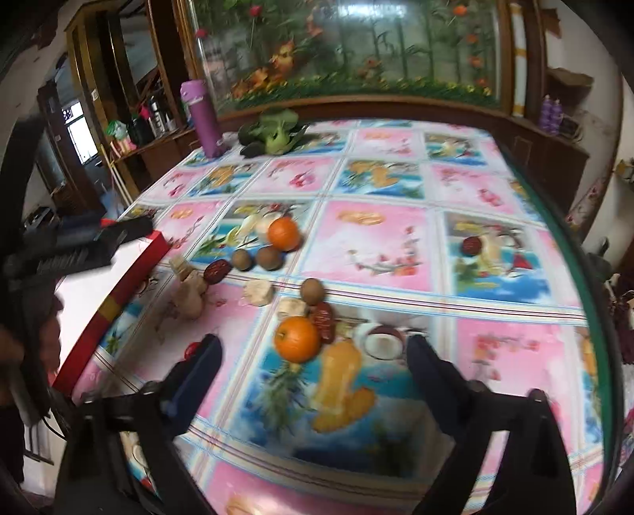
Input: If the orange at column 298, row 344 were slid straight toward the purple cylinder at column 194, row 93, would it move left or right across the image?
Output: left
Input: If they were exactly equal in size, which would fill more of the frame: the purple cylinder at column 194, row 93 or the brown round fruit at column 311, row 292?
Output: the brown round fruit
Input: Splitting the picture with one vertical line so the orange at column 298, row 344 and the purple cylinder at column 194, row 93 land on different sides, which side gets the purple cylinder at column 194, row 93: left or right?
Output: left
